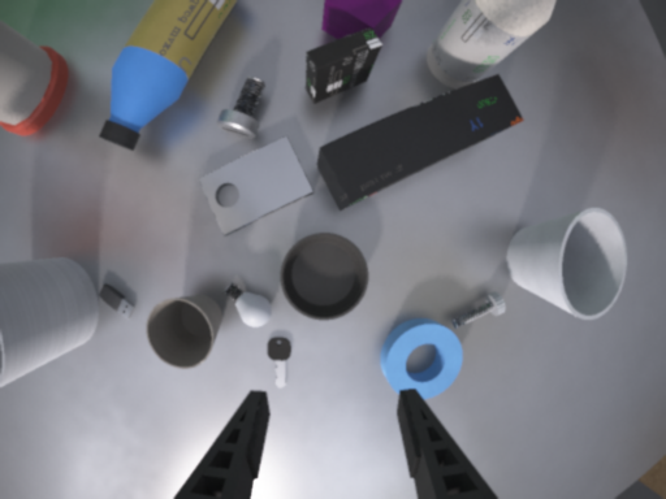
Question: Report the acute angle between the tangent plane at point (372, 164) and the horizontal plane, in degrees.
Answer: 0

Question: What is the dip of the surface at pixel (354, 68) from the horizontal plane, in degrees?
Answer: 90

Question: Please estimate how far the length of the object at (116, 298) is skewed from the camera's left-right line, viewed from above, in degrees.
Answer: 33

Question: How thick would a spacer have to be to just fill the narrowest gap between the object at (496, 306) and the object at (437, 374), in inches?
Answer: 0.2

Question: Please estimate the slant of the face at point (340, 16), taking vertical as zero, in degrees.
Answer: 1

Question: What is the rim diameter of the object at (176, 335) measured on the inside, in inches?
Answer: 1.7

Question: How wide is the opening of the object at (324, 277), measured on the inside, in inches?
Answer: 2.2

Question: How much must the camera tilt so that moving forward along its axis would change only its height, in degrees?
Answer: 5

